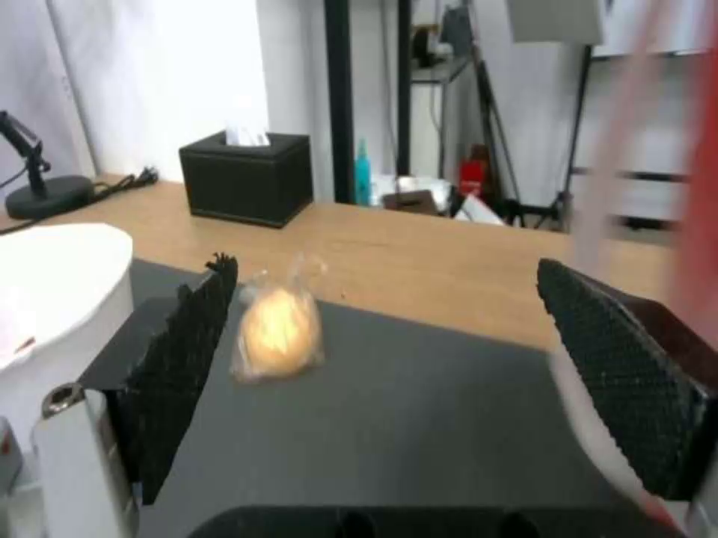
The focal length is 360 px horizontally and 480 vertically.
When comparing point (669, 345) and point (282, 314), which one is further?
point (282, 314)

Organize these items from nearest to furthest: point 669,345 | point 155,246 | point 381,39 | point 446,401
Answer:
point 669,345 < point 446,401 < point 155,246 < point 381,39

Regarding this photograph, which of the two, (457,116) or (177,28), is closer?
(177,28)

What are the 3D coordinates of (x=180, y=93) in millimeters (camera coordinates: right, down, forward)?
(-370, -266, 738)

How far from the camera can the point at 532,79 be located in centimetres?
247.3

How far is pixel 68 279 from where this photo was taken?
1.284ft

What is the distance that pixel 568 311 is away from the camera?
10.7 cm

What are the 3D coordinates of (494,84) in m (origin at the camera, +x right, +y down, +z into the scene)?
(0.950, -0.974, 2.569)

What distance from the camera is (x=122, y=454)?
0.233 feet

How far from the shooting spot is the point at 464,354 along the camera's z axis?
14.31 inches

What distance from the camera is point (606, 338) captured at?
0.091 metres

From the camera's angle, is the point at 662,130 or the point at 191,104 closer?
the point at 191,104

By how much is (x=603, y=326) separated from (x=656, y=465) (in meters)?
0.025

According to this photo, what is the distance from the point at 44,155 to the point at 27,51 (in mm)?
192

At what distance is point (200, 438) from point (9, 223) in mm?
679

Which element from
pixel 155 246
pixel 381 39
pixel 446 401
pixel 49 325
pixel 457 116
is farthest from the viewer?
pixel 457 116

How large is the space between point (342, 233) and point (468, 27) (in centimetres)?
213.8

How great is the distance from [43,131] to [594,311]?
1.192 meters

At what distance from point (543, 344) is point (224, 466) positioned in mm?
312

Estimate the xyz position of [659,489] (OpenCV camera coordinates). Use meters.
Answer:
(0.063, 0.036, 0.076)

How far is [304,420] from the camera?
31.3 centimetres

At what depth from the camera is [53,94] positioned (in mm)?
832

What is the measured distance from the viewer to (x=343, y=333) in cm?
39.9
